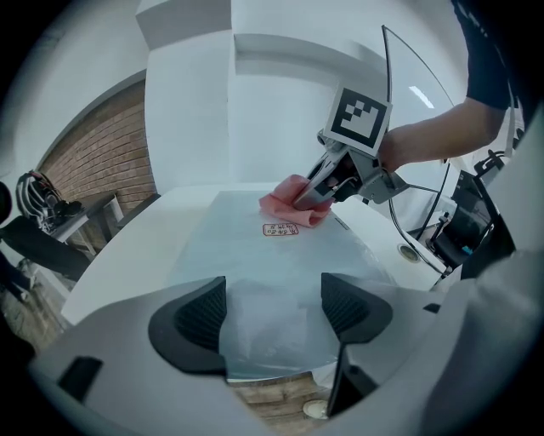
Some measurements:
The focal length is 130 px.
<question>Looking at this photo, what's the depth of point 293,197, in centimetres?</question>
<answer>~20.7 cm</answer>
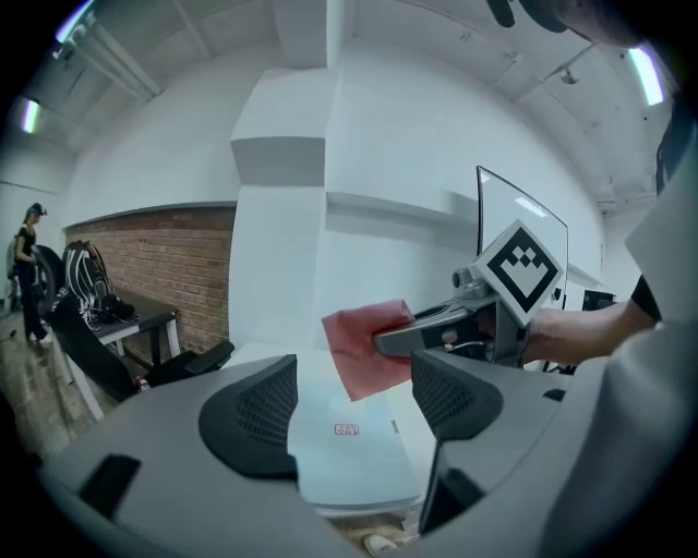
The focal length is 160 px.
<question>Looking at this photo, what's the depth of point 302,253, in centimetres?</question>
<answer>~68.1 cm</answer>
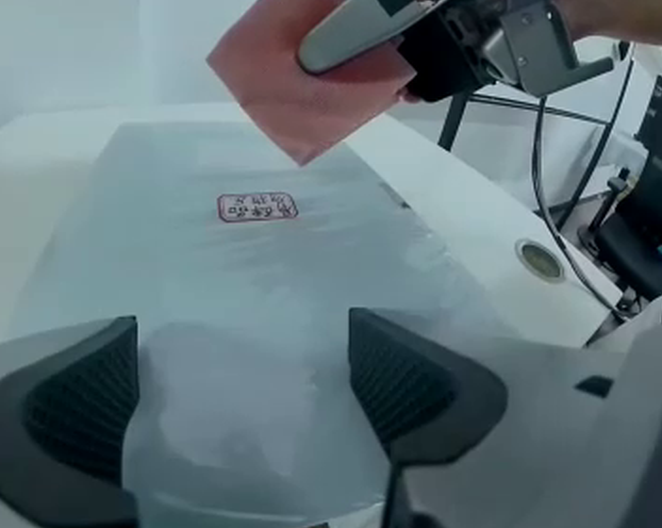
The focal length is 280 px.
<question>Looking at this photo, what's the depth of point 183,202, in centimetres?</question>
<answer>~16.3 cm</answer>
